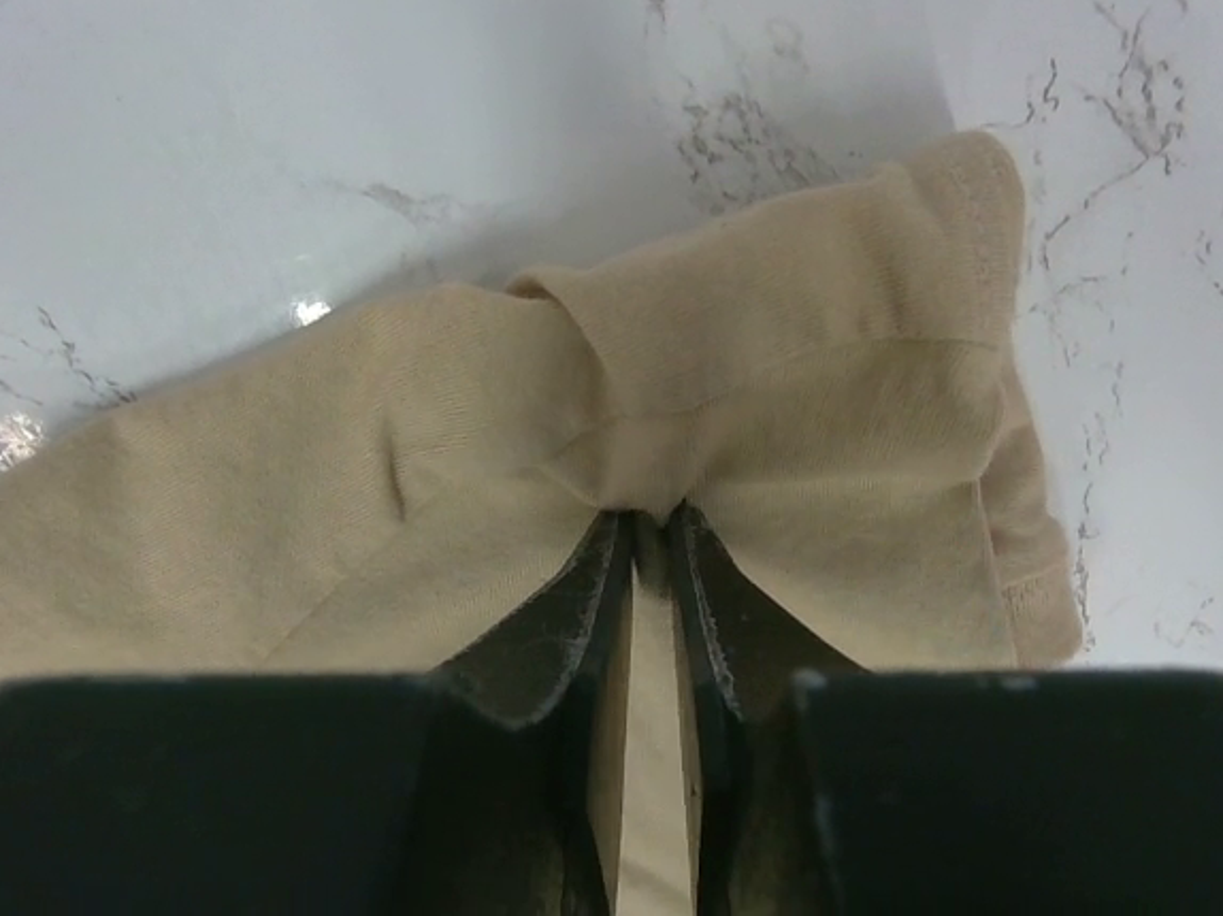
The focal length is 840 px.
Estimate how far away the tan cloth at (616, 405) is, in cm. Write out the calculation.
Actual size: about 15.6 cm
Endpoints: (107, 413), (1024, 399)
Apparent size = sqrt((1024 - 107)^2 + (413 - 399)^2) = 917 px
Depth = focal length * actual size / apparent size = 840 * 15.6 / 917 = 14.3 cm
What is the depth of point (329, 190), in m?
0.128
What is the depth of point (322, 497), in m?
0.140
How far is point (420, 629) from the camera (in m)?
0.148
